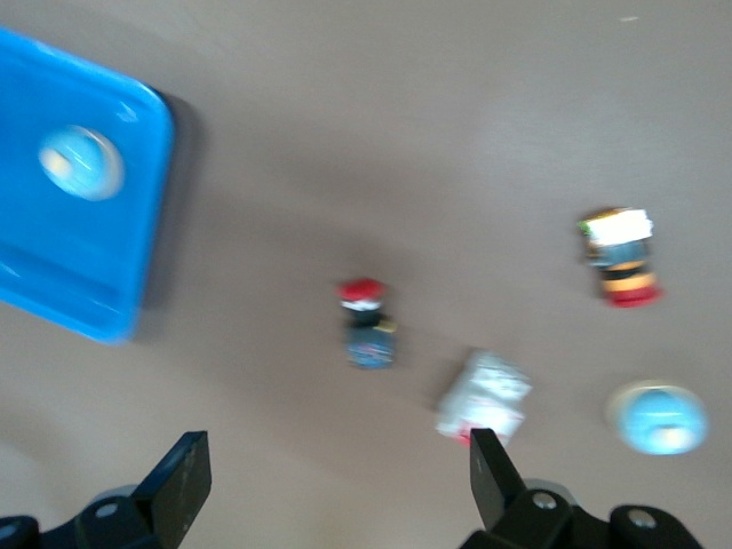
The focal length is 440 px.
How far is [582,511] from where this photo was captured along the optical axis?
0.107 meters

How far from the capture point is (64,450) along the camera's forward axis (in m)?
0.551

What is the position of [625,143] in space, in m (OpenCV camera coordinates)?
(0.203, -0.105, 0.348)

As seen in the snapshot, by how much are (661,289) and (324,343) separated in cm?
30.6

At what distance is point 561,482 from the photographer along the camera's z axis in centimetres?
43.6

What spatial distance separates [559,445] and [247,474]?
340 mm

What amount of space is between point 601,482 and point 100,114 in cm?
60.1

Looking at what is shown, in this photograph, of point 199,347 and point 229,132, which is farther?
point 199,347

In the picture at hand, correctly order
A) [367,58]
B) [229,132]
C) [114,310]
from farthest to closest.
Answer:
[114,310] → [229,132] → [367,58]

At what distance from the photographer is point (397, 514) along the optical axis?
48.3cm

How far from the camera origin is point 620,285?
35.2 centimetres

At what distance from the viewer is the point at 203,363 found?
0.477 meters

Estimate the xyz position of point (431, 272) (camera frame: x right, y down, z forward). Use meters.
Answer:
(0.057, -0.003, 0.404)

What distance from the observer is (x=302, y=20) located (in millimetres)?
368

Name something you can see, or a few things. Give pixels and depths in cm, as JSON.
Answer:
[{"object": "tabletop", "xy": [458, 113], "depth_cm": 36.5}, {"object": "tray", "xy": [47, 287], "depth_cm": 47.4}]

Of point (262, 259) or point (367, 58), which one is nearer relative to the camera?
point (367, 58)

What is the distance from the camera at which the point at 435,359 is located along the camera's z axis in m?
0.426

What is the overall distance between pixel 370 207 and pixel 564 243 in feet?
0.559
